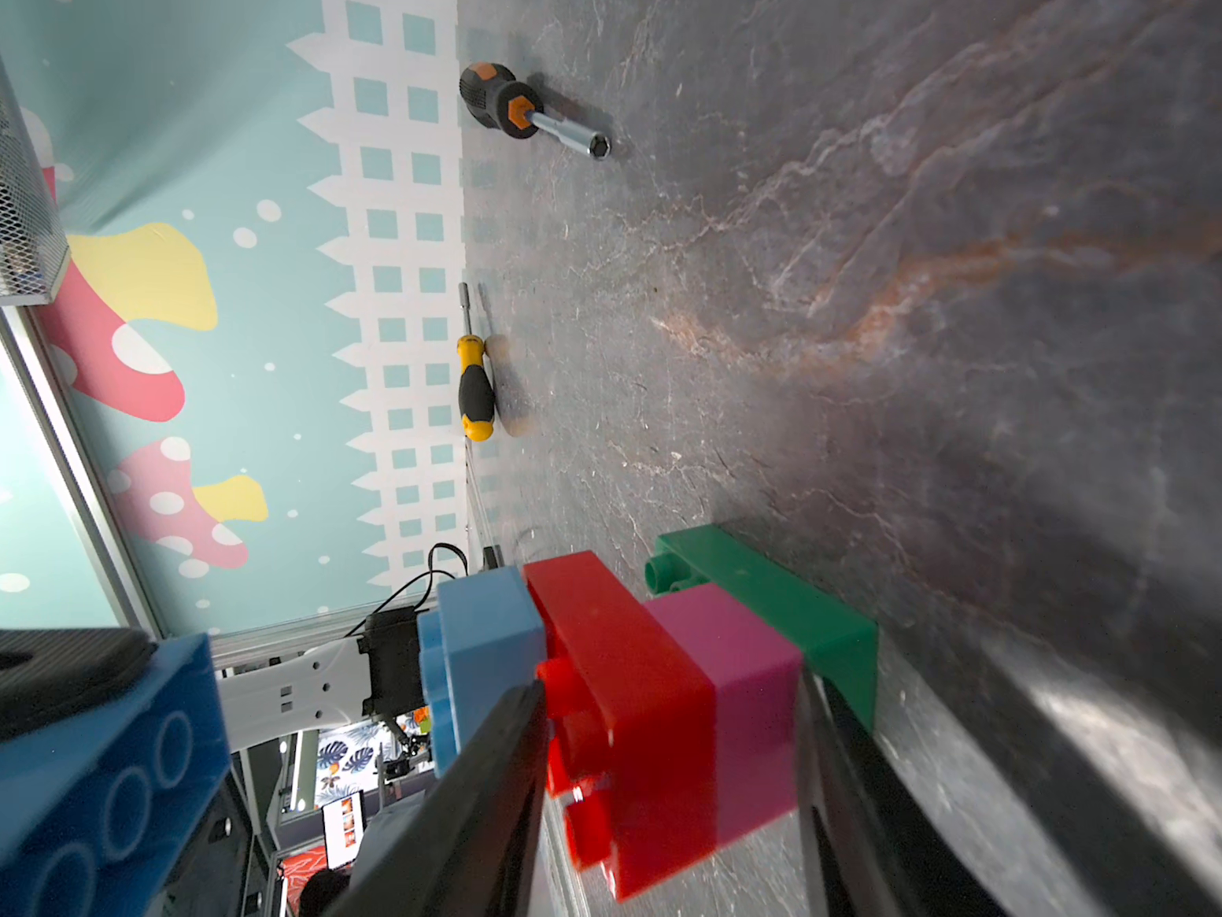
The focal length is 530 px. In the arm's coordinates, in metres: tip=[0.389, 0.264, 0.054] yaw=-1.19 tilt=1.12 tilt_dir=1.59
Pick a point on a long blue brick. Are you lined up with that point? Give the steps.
Long blue brick: pixel (81, 757)
Where the gripper would land if it went straight down: (666, 731)
Offset right in the image ~ -0.034 m
Offset up in the image ~ 0.002 m
Image right, in the arm's axes = (cos(yaw), sin(yaw)) = (cos(-1.19), sin(-1.19)) = (0.372, -0.928)
Image up, in the arm's axes = (-sin(yaw), cos(yaw)) = (0.928, 0.372)
Move = offset right * image right + offset up * image up = -0.034 * (0.372, -0.928) + 0.002 * (0.928, 0.372) = (-0.011, 0.032) m
Goal = tip + move = (0.389, 0.264) + (-0.011, 0.032) = (0.378, 0.296) m
Length of the move = sqrt((-0.011)**2 + 0.032**2) = 0.034 m
Lined up (within 0.02 m)? 0.034 >= 0.02, so no
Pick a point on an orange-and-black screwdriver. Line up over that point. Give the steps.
Orange-and-black screwdriver: pixel (498, 104)
Where the gripper would land if it went straight down: (666, 731)
Offset right in the image ~ -0.227 m
Offset up in the image ~ 0.183 m
Image right, in the arm's axes = (cos(yaw), sin(yaw)) = (cos(-1.19), sin(-1.19)) = (0.372, -0.928)
Image up, in the arm's axes = (-sin(yaw), cos(yaw)) = (0.928, 0.372)
Move = offset right * image right + offset up * image up = -0.227 * (0.372, -0.928) + 0.183 * (0.928, 0.372) = (0.085, 0.279) m
Goal = tip + move = (0.389, 0.264) + (0.085, 0.279) = (0.474, 0.543) m
Length of the move = sqrt(0.085**2 + 0.279**2) = 0.292 m
Lined up before the move (within 0.02 m)? 0.292 >= 0.02, so no
